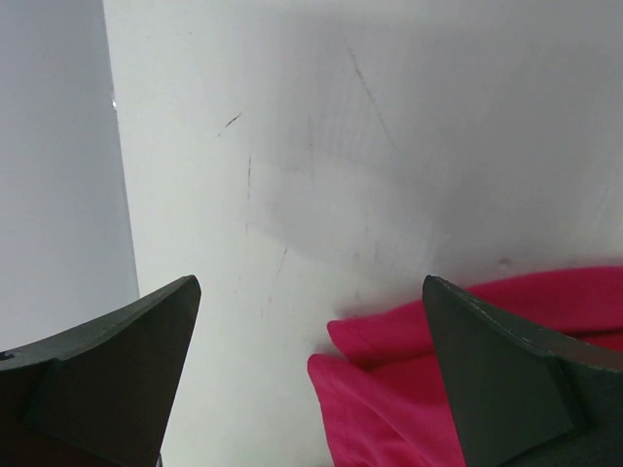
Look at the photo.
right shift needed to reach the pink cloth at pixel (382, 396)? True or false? True.
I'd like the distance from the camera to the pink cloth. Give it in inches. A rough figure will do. Depth: 7 in.
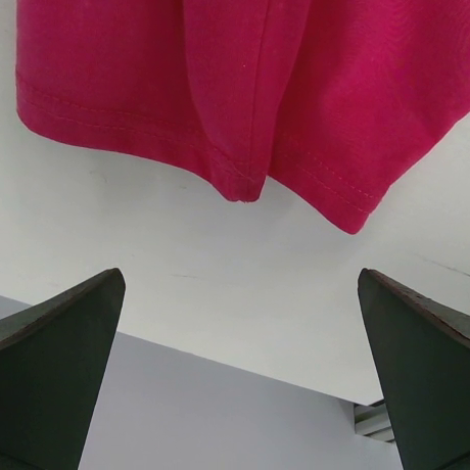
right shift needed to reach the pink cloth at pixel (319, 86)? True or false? True.
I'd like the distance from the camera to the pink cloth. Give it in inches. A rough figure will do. Depth: 6 in.
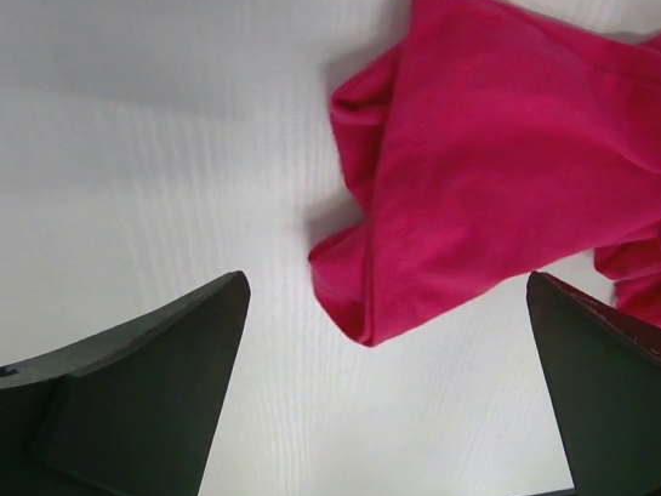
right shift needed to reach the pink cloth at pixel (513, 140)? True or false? True.
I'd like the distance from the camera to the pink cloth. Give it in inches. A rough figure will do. Depth: 8 in.
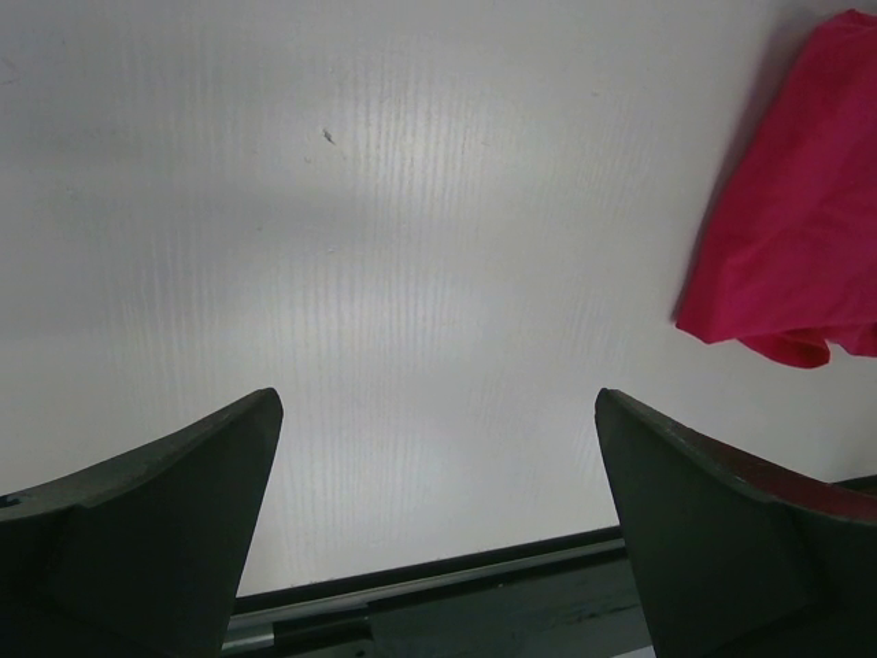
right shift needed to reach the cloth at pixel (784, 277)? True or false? True.
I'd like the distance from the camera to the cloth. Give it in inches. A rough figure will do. Depth: 13 in.
